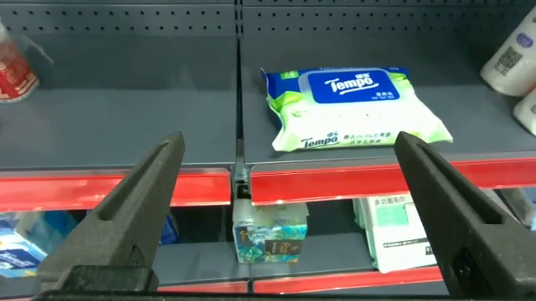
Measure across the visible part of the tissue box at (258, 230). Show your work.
Real span ≈ 13.1 cm
Edges: (233, 230), (306, 230)
Span in the image = 306 − 233 = 73 px
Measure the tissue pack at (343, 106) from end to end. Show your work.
Real span ≈ 16.5 cm
Edges: (273, 111), (421, 102)
Span in the image = √((421 − 273)² + (111 − 102)²) = 148 px
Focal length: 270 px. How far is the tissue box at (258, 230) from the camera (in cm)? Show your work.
Distance = focal length × real span ÷ span in the image = 270 × 13.1 ÷ 73 = 48.5 cm
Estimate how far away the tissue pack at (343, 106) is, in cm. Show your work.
Distance = focal length × real span ÷ span in the image = 270 × 16.5 ÷ 148 = 30.1 cm
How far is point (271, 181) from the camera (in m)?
0.295
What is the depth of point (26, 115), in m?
0.331
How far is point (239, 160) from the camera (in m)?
0.309
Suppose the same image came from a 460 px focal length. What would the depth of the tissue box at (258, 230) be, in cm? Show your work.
Distance = focal length × real span ÷ span in the image = 460 × 13.1 ÷ 73 = 82.5 cm
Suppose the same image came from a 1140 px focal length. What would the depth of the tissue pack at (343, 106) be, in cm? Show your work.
Distance = focal length × real span ÷ span in the image = 1140 × 16.5 ÷ 148 = 127.1 cm
